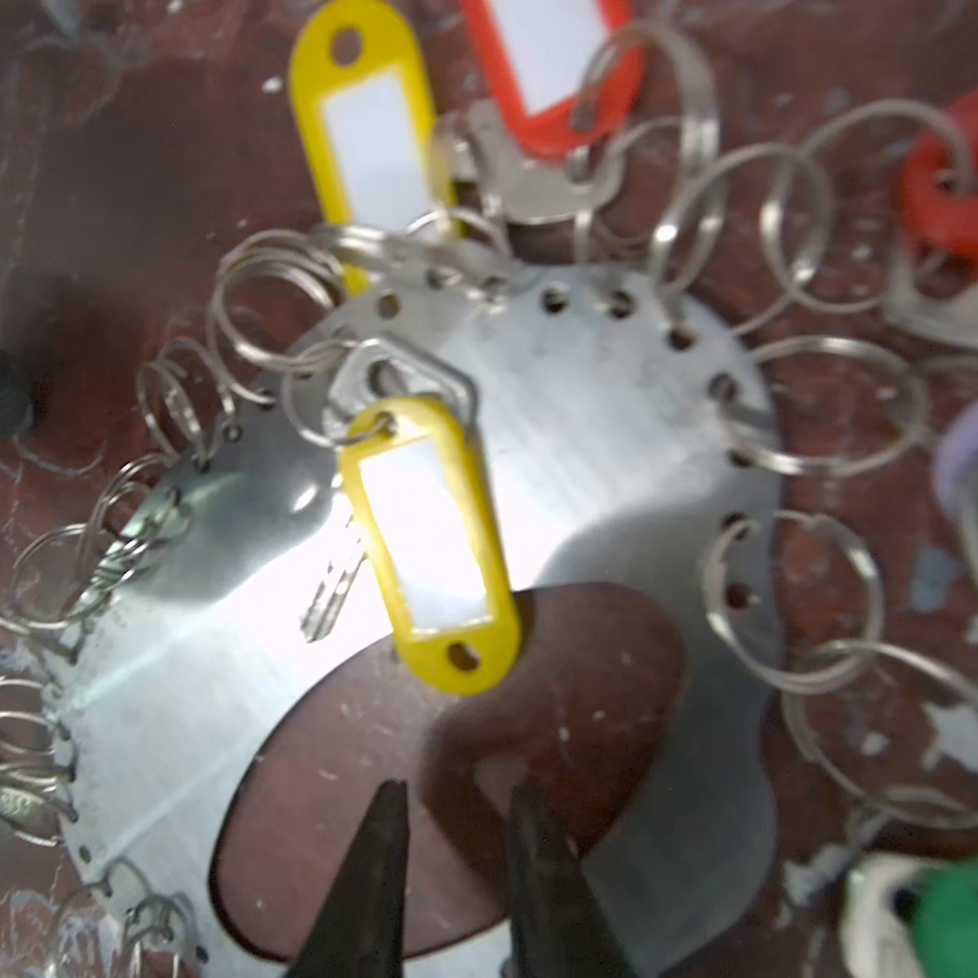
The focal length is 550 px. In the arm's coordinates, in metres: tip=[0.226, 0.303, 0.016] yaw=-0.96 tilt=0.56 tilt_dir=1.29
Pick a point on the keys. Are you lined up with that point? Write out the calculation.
Keys: pixel (337, 591)
Where the gripper would land: (457, 787)
Error right in the picture ≈ -0.023 m
Error up in the picture ≈ 0.032 m
Picture right, in the arm's axes = (cos(yaw), sin(yaw)) = (cos(-0.96), sin(-0.96)) = (0.574, -0.819)
Picture up, in the arm's axes = (-sin(yaw), cos(yaw)) = (0.819, 0.574)
Move = error right · picture right + error up · picture up = -0.023 · (0.574, -0.819) + 0.032 · (0.819, 0.574) = (0.013, 0.037) m
Target = tip + move = (0.226, 0.303) + (0.013, 0.037) = (0.239, 0.340) m
Distance to move = √(0.013² + 0.037²) = 0.039 m
Lined up (within 0.02 m)? 0.039 ≥ 0.02, so no
